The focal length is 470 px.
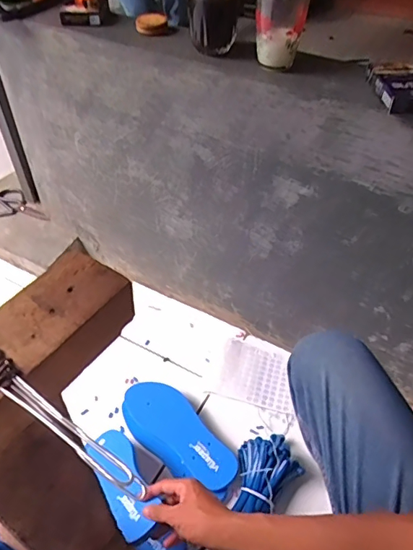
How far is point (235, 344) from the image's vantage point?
93.9 centimetres

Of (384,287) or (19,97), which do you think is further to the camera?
(19,97)

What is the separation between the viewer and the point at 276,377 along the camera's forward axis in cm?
88.2

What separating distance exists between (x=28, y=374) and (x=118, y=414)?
61.0 cm

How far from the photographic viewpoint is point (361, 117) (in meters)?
0.565

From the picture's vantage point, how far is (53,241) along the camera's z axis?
1073 mm

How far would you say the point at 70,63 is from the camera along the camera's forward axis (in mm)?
745

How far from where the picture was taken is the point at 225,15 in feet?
1.982

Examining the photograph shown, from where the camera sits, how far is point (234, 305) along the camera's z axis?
935 mm

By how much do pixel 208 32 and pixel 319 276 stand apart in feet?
1.305

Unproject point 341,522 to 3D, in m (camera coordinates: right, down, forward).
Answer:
(0.131, 0.241, 0.456)

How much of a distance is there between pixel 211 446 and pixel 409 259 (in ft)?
1.405

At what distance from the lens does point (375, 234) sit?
657 millimetres

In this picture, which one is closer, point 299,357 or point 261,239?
point 299,357

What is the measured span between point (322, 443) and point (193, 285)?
1.601 feet

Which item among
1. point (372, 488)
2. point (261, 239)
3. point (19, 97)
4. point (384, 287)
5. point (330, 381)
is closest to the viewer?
point (372, 488)

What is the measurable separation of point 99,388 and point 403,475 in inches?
22.49

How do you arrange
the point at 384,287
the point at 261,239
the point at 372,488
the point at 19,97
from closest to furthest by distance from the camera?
1. the point at 372,488
2. the point at 384,287
3. the point at 261,239
4. the point at 19,97

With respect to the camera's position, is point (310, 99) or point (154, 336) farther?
point (154, 336)

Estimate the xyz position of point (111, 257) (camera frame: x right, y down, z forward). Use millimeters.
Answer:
(-217, -40, 1061)

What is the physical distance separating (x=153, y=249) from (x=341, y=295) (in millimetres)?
396

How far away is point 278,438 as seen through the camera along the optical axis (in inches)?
30.98

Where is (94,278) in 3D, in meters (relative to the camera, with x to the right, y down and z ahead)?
(-0.075, 0.003, 0.311)
